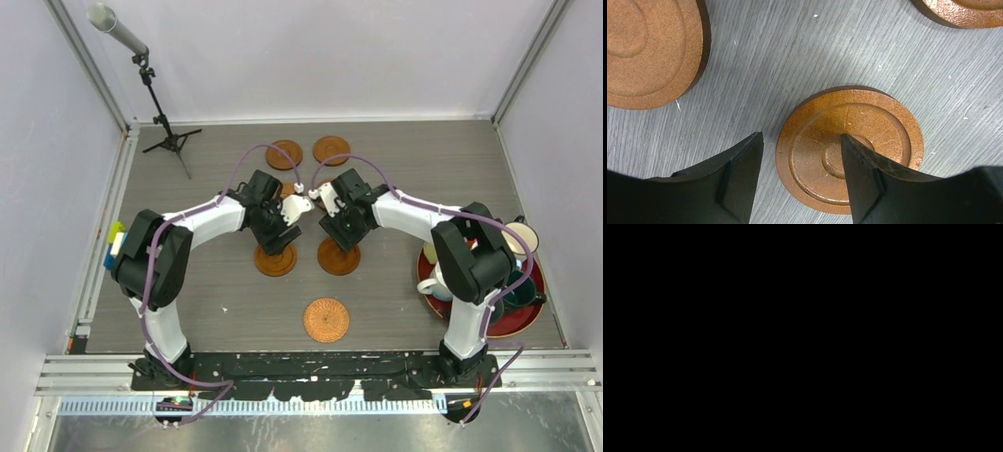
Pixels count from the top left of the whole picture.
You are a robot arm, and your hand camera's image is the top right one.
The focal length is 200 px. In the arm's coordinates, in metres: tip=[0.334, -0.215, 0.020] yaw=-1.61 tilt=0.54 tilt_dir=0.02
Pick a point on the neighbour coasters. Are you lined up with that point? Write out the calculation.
Neighbour coasters: at (649, 52)
Where the gripper would land: (801, 137)
Gap right in the picture ~ -0.093 m
Gap up in the picture ~ 0.061 m
Picture right, in the arm's axes = (cos(yaw), sin(yaw)) = (cos(-1.61), sin(-1.61)) = (-0.039, -0.999)
Picture up, in the arm's axes = (-sin(yaw), cos(yaw)) = (0.999, -0.039)
Move = gap right * picture right + gap up * picture up = -0.093 * (-0.039, -0.999) + 0.061 * (0.999, -0.039) = (0.065, 0.091) m
Target = tip + move = (0.334, -0.215) + (0.065, 0.091) = (0.399, -0.124) m
Length of the move = sqrt(0.065**2 + 0.091**2) = 0.112 m
Lined up (within 0.02 m)? 0.112 >= 0.02, so no
